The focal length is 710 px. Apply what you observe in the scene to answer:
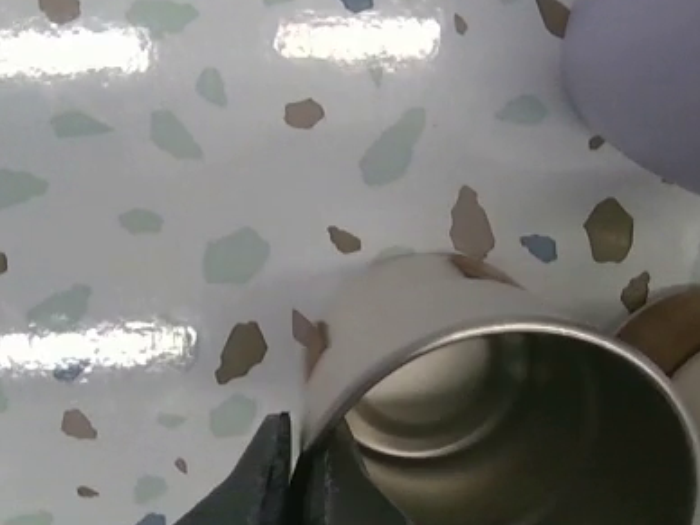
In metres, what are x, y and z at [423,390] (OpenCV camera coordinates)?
(0.021, 0.037, 0.198)

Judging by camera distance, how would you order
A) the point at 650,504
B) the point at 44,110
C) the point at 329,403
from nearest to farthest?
the point at 329,403 → the point at 650,504 → the point at 44,110

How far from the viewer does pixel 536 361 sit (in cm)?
18.4

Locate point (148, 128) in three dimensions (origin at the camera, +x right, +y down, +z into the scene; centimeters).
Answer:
(-5.2, -3.4, 18.5)

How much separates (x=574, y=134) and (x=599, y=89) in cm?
3.6

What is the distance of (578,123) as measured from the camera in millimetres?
194

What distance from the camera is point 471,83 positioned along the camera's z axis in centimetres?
18.9

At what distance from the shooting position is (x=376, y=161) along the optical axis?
0.628 ft

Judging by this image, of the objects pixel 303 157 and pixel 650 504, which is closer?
pixel 650 504

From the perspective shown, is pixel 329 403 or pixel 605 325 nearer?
pixel 329 403

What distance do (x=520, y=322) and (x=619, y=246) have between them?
0.308 ft

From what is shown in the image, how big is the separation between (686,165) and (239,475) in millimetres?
97

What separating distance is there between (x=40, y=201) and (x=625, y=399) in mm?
152

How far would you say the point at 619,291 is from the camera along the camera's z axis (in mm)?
205

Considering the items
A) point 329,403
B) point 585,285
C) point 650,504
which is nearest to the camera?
point 329,403

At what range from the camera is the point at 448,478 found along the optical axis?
0.608 feet

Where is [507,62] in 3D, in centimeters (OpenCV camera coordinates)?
(4.2, -5.2, 18.9)

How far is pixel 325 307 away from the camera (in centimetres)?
19.9

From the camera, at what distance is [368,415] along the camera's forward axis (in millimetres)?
197

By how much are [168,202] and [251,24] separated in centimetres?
5.1

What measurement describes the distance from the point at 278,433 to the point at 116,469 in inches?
3.87

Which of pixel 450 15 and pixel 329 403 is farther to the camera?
pixel 450 15

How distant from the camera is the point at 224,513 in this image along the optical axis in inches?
3.58
